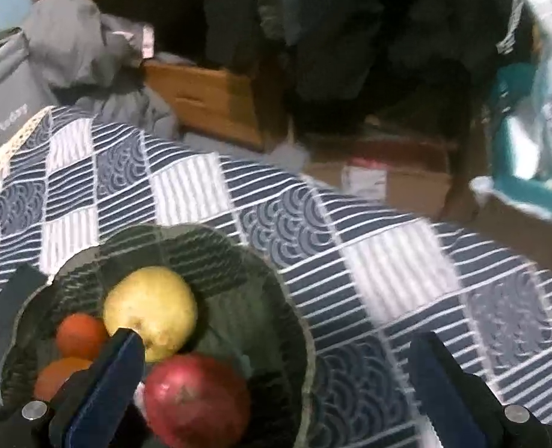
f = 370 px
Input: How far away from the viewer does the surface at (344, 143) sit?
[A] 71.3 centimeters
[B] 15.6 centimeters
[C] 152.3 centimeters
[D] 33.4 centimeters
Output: A
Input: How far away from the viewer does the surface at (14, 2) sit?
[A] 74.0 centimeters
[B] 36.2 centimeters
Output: A
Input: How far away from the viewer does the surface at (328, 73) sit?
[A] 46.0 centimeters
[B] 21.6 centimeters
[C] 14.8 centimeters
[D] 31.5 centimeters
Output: A
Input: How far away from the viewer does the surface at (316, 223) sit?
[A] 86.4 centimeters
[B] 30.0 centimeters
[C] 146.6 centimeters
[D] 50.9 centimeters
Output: B
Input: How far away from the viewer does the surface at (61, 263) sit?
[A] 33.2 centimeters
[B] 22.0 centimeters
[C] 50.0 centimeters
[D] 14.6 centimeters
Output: A
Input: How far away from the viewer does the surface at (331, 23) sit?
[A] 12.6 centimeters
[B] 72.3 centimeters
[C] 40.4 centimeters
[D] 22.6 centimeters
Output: C
